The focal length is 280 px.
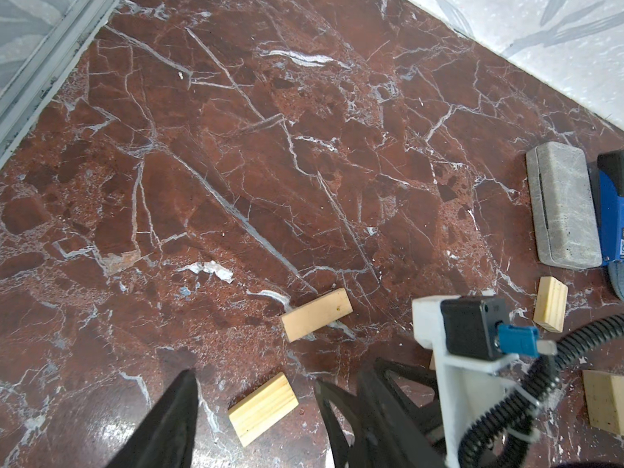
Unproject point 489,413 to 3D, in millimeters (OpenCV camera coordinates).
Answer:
(95, 91, 170)

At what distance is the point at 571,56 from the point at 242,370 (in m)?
0.674

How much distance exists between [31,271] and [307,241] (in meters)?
0.265

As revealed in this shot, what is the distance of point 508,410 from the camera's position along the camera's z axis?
167 millimetres

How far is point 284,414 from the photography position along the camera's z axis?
0.271 metres

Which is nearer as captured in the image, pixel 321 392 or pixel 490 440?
pixel 490 440

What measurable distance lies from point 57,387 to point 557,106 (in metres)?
0.762

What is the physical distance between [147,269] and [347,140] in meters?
0.273

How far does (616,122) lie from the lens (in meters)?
0.565

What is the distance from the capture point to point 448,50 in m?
0.465

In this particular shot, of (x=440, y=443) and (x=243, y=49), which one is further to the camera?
(x=243, y=49)

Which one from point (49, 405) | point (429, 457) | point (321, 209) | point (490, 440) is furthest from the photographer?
point (321, 209)

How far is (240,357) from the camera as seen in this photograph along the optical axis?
0.280 metres

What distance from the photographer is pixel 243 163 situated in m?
0.318

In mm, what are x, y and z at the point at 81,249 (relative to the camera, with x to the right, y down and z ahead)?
(-220, 14, 248)

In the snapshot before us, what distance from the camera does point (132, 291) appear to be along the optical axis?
10.09 inches

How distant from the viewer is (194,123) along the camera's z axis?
30.7 cm

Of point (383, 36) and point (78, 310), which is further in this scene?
point (383, 36)

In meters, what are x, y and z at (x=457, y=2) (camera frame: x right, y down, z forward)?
(0.230, -0.350, 0.479)

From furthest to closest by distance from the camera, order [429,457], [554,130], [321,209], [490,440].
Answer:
[554,130], [321,209], [490,440], [429,457]

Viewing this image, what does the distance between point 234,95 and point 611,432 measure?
585 millimetres

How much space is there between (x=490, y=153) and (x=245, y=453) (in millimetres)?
476

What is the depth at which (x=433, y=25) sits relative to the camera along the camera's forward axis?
18.30 inches
